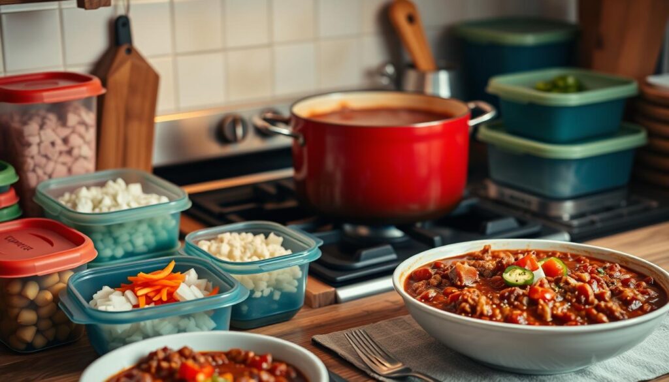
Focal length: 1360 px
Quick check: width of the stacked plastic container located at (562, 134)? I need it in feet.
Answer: about 0.8 ft
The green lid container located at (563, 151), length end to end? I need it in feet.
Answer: about 0.8 ft
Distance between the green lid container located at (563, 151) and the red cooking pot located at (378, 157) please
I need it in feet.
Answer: about 1.1 ft
